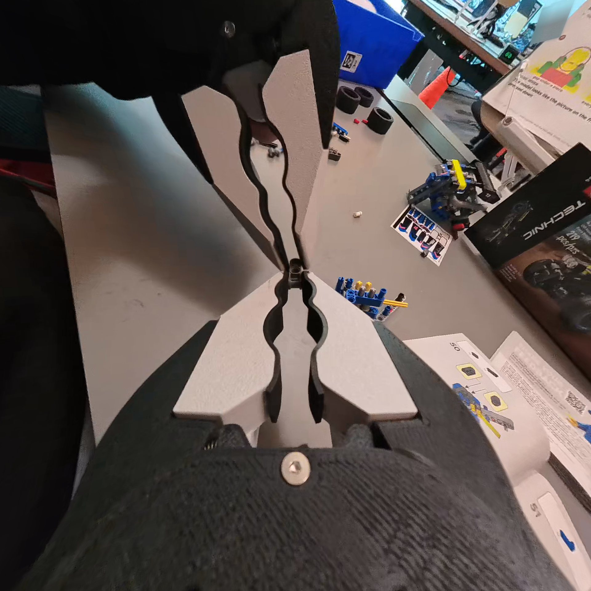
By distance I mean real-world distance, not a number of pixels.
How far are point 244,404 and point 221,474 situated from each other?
0.018 metres

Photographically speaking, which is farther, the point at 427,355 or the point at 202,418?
the point at 427,355

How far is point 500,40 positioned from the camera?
165.2 cm

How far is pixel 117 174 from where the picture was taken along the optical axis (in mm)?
211

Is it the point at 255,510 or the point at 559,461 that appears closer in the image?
the point at 255,510

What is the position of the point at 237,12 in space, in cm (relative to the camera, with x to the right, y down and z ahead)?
(-2.5, -12.1, 10.5)

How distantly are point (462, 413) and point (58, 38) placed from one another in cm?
31.7

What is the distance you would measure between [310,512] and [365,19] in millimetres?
661

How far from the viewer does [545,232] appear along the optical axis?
294 millimetres

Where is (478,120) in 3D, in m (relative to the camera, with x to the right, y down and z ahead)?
(1.557, -1.486, 2.106)

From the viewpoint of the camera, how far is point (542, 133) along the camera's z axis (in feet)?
1.145

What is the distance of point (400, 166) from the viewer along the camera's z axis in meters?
0.415

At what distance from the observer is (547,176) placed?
0.284m

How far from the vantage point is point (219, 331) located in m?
0.089

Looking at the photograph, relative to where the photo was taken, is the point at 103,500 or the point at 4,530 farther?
the point at 4,530

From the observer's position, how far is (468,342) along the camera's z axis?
0.258 meters

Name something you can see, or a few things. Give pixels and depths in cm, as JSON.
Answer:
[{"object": "sticker sheet", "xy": [421, 237], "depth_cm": 33.0}, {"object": "set box", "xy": [543, 230], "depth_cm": 29.6}, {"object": "grey table", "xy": [351, 198], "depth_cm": 31.7}]

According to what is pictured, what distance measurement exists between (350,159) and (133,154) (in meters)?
0.277
